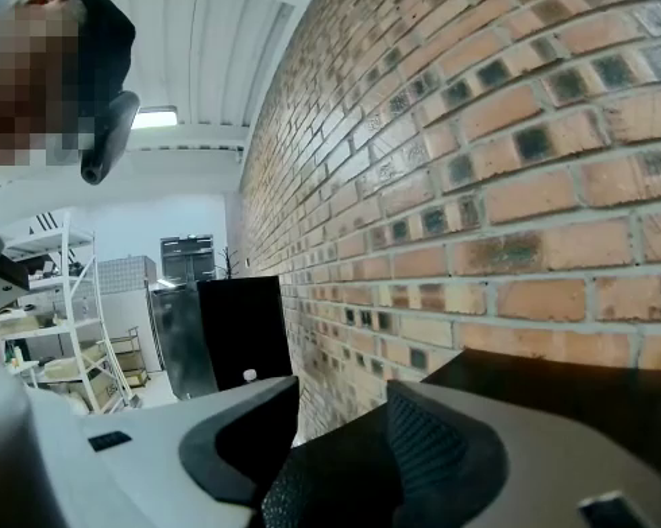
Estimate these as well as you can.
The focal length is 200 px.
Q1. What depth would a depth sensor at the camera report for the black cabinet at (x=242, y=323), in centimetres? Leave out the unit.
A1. 65.3

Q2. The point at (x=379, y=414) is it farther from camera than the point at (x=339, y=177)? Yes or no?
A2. no

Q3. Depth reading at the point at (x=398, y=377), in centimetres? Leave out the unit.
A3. 38.7

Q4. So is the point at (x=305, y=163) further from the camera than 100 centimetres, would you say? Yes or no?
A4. no

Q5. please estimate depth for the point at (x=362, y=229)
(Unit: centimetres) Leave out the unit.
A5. 46.1

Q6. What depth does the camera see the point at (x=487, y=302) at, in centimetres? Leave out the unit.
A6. 23.2

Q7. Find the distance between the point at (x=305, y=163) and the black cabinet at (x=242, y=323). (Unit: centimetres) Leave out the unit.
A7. 61.0

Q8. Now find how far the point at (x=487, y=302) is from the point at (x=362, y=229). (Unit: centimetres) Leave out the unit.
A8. 29.9

